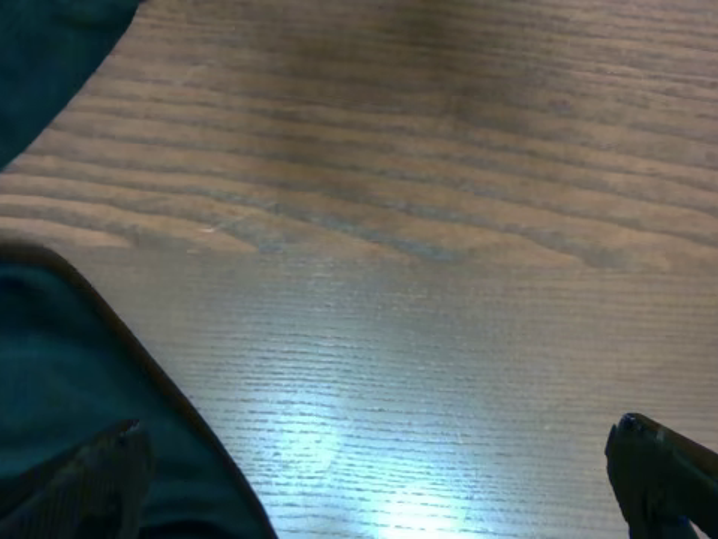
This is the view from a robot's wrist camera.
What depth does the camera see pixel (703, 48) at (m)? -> 0.230
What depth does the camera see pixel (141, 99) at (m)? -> 0.234
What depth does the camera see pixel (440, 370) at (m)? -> 0.241
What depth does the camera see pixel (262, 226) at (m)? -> 0.238
